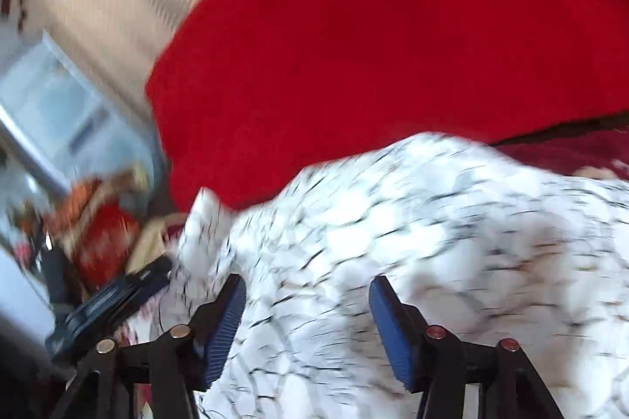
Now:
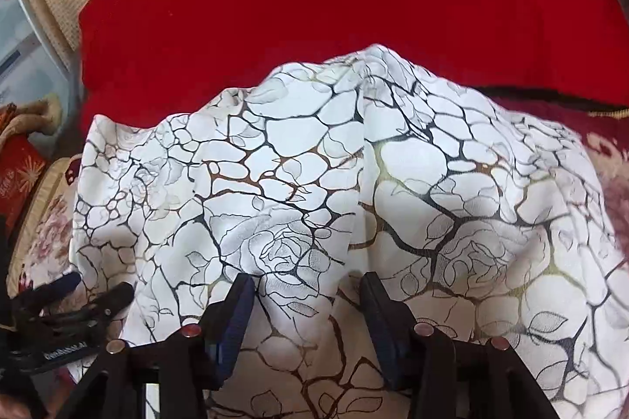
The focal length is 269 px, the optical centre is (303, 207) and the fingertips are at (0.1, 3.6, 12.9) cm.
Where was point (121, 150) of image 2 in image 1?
[225, 230]
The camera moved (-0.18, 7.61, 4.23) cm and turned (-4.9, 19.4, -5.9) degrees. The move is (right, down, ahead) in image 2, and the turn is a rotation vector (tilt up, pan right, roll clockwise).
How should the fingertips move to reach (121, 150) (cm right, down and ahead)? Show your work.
Match in image 1: (225, 230)
Lens distortion: too large to triangulate
Depth by eye: about 24.8 cm
Right of the camera: about -20.6 cm
Down from the camera: about -6.4 cm
Offset = (right, down, depth) - fingertips = (-20.6, -6.4, 24.8) - (0.1, 3.6, 12.9) = (-20.7, -10.0, 11.9) cm
Between the fingers? no
